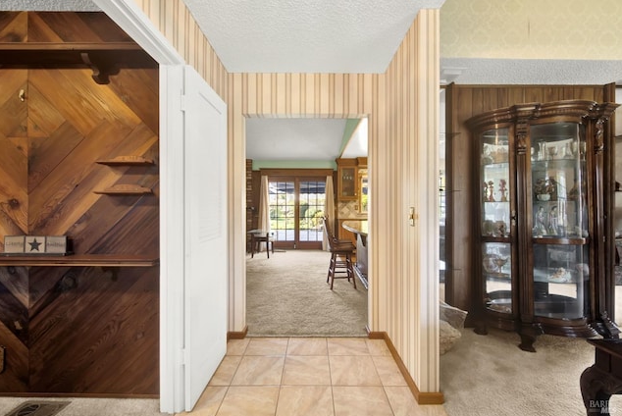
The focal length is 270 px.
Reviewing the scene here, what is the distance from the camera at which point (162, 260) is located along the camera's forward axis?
5.34 ft

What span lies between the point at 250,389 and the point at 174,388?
506 mm

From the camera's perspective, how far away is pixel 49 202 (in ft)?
5.90

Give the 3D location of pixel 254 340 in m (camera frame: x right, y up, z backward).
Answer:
(-0.54, -1.26, -2.55)

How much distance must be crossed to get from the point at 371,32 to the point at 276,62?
0.85 metres

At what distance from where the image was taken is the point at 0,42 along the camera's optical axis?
1.63 meters

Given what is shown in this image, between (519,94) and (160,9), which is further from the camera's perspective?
(519,94)

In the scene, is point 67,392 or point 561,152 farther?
point 561,152

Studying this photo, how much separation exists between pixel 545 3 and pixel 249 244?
23.6 ft

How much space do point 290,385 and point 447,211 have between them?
7.60ft

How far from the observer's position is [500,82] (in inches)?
113

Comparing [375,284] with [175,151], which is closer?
[175,151]

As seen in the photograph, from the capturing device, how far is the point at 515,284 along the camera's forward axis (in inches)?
97.0

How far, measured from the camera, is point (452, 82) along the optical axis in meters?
2.90

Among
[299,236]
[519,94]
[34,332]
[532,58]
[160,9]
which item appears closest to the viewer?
[160,9]

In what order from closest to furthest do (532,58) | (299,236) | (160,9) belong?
(160,9), (532,58), (299,236)

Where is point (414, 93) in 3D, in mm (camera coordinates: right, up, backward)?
(704, 777, -1837)

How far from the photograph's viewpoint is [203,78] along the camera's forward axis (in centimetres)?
204

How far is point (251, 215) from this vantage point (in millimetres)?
7852

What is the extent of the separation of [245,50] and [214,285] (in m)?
1.90

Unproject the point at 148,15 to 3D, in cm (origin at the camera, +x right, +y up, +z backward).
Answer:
(-84, 100, -139)

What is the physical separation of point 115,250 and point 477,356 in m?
2.93

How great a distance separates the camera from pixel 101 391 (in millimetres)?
1794
